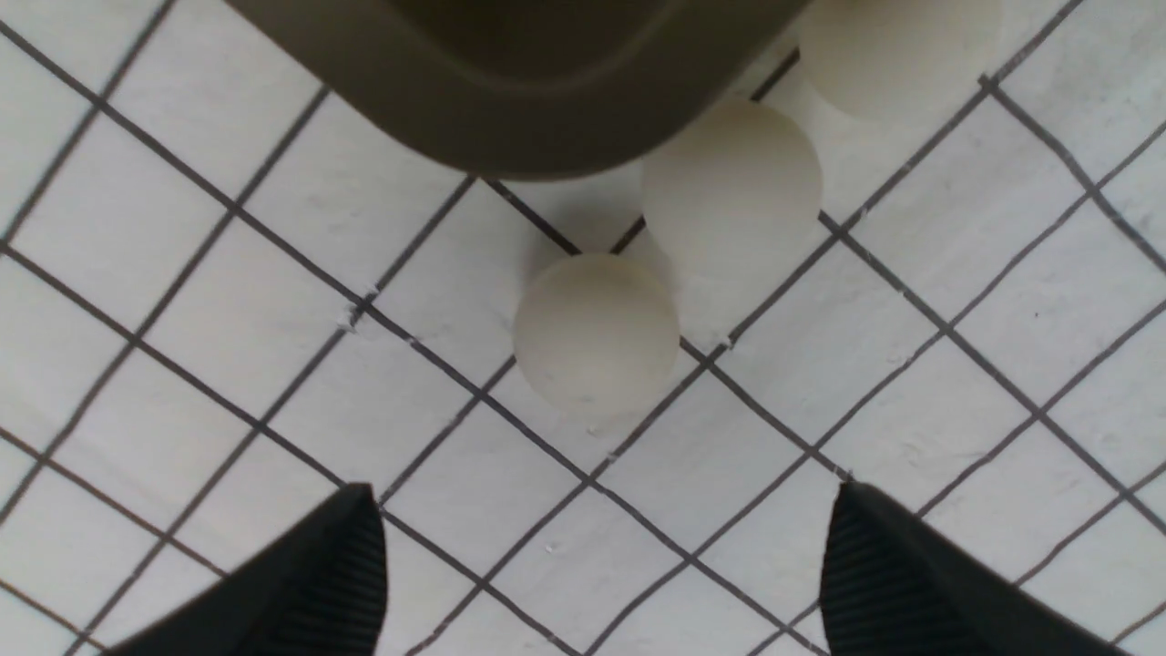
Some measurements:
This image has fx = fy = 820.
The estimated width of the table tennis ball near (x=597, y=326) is 0.040 m.
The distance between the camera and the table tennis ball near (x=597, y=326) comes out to 0.193 m.
